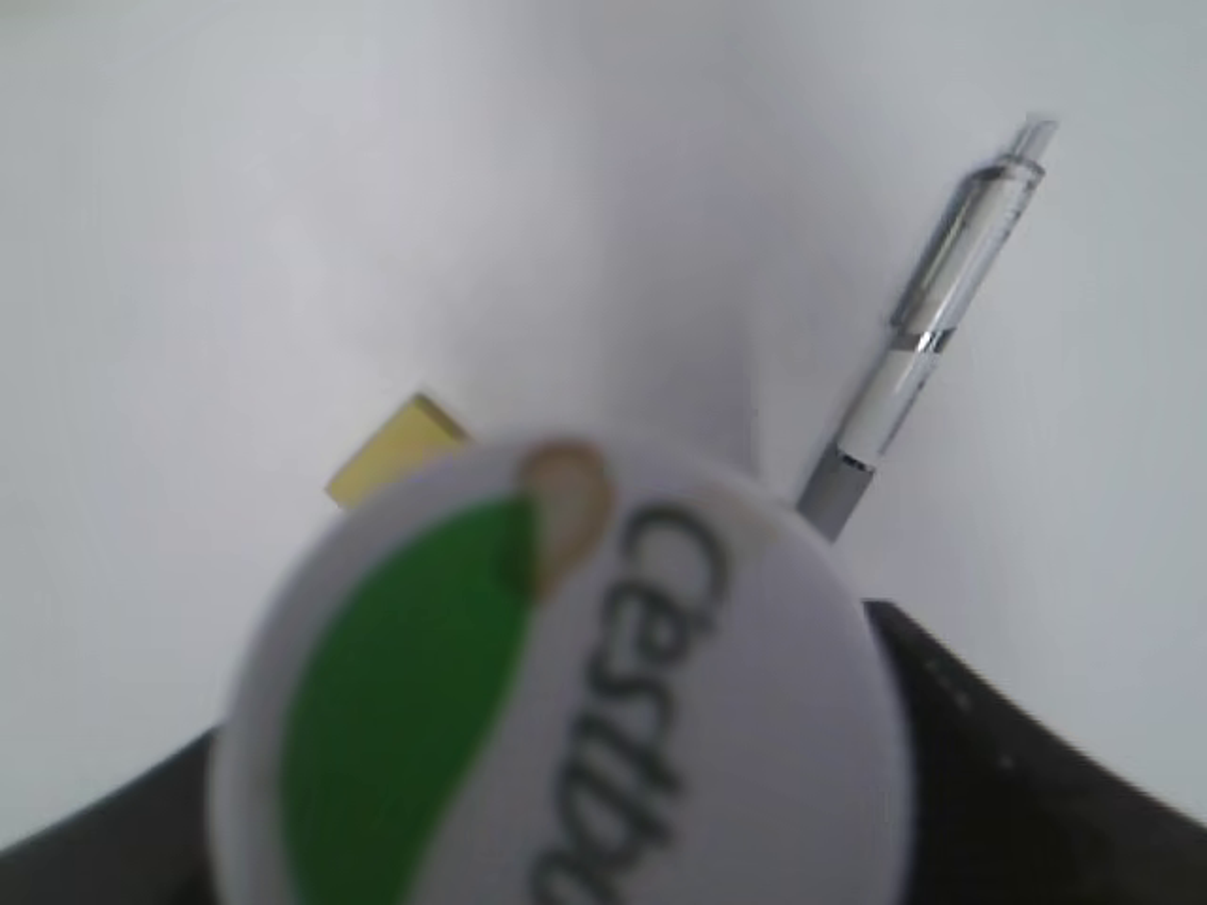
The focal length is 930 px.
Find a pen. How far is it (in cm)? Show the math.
Location: (991, 198)
Edge pixels: (809, 521), (1036, 119)
Apparent size = √((1036 - 809)² + (521 - 119)²) = 462 px
True size ≈ 10.9 cm
Depth = focal length · true size / apparent size = 930 · 10.9 / 462 = 21.9 cm
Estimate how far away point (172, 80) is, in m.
0.20
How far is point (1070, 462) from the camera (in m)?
0.24
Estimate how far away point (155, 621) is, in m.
0.24
